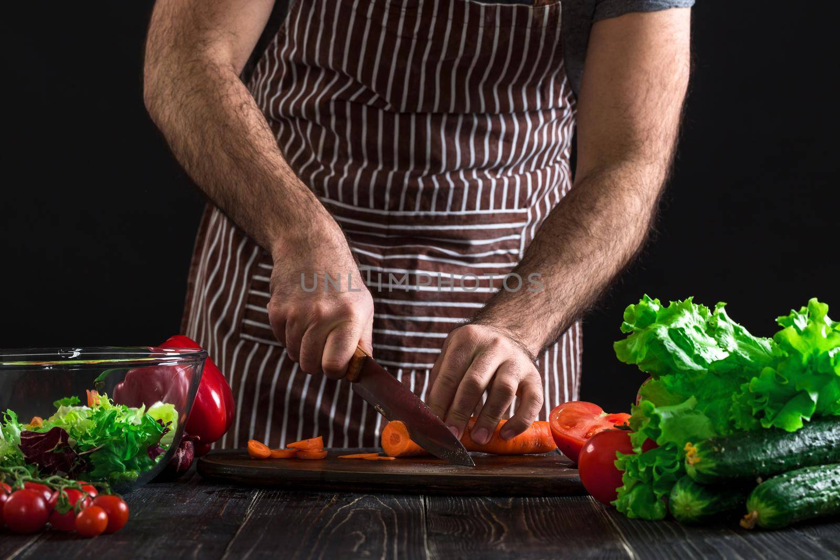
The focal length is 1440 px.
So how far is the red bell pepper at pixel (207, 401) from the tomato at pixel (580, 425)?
355 mm

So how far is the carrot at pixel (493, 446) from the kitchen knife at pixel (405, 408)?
104 mm

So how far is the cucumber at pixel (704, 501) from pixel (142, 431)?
460 mm

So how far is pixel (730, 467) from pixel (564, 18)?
723 mm

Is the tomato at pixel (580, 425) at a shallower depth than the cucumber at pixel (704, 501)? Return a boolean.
false

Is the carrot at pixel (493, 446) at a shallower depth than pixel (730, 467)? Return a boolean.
false

